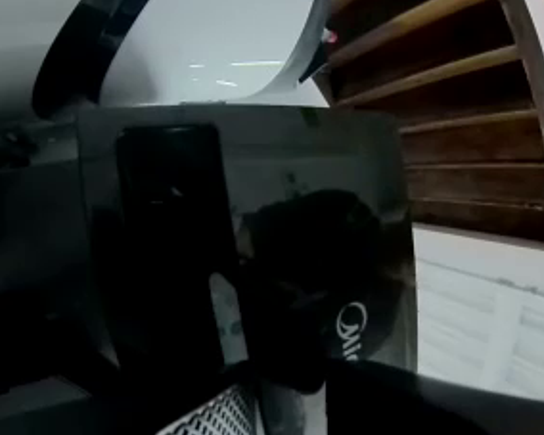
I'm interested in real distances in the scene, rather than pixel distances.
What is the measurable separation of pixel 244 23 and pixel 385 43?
1.279 m

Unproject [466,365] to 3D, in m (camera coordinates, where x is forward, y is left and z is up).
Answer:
(1.947, -1.605, -1.232)

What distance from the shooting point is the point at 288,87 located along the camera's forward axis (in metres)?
0.595

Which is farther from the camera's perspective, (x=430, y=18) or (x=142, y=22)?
(x=430, y=18)

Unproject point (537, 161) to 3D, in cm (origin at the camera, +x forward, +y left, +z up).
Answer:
(101.9, -120.7, 26.6)

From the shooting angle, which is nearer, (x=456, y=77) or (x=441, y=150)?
(x=456, y=77)

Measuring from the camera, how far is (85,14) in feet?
0.929

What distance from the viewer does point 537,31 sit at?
760 millimetres

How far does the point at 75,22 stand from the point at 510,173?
1.808 m

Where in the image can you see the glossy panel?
(242,236)

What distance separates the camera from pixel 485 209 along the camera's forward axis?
153.3 centimetres

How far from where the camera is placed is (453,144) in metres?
1.430

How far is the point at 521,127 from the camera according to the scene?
105.0cm

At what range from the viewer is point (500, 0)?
0.692m

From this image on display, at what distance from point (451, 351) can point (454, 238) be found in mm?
1164

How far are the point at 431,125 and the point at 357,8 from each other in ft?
2.397

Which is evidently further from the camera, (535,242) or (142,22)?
(535,242)

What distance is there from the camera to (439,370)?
2.210 m
